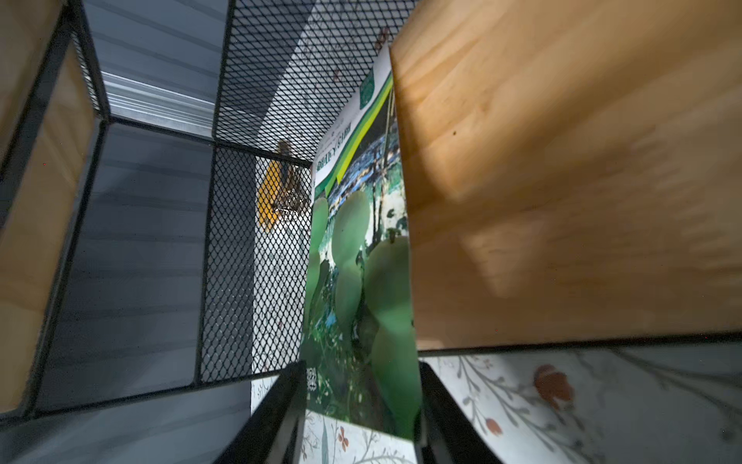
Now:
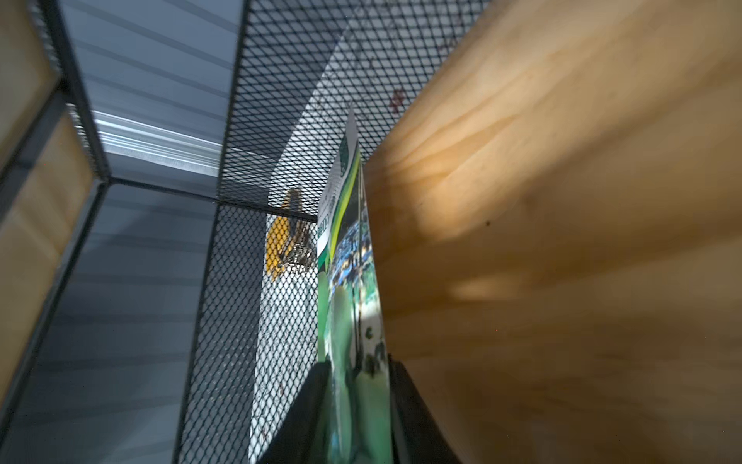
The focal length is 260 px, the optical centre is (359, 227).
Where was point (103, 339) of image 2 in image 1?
[111, 291]
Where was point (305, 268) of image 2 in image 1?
[297, 213]
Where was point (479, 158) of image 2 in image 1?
[450, 79]
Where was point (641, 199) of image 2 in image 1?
[558, 89]
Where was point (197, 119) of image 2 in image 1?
[186, 76]
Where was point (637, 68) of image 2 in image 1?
out of view
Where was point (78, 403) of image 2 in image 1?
[93, 347]
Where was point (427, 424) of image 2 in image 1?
on the gripper
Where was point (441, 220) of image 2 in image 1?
[419, 139]
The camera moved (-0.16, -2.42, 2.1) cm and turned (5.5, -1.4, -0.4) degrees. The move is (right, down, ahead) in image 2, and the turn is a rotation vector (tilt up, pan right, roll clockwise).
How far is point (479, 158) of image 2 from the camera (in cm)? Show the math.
Match in image 1: (450, 79)
Lens distortion: small, but non-square pixels can throw off triangulation
Depth by eye ≈ 9.4 cm
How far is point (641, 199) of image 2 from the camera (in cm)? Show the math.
Match in image 1: (558, 89)
Lens distortion: small, but non-square pixels can throw off triangulation
Depth by eye ≈ 5.7 cm
